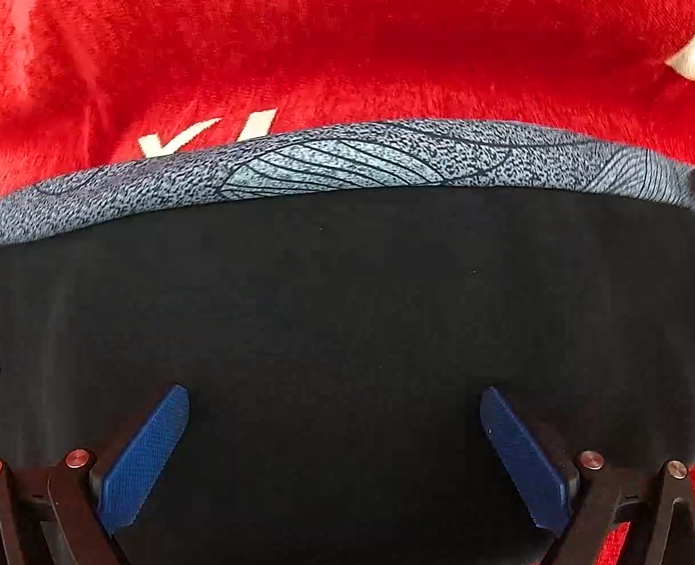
From this vantage point, how far off is the surface at column 315, row 485, in cm? Just the number.
10.3

what depth is the surface at column 438, row 482 at
(Unit: cm) Just the number.
10.1

At what distance from the camera does the surface at column 613, row 268 appear, in cm? Just the number.
12.6

How far away does the surface at column 494, row 42 sit from the point where this was shot, in cm? Just the number.
13.3

How far is the surface at column 613, row 268 away from the surface at column 411, row 554, in cm? Just the number.
14.3

Hey, which is nearer the camera, the surface at column 104, row 390 or the surface at column 411, row 554?
surface at column 411, row 554

The surface at column 447, row 518 — depth, in cm? Just the number.
9.6

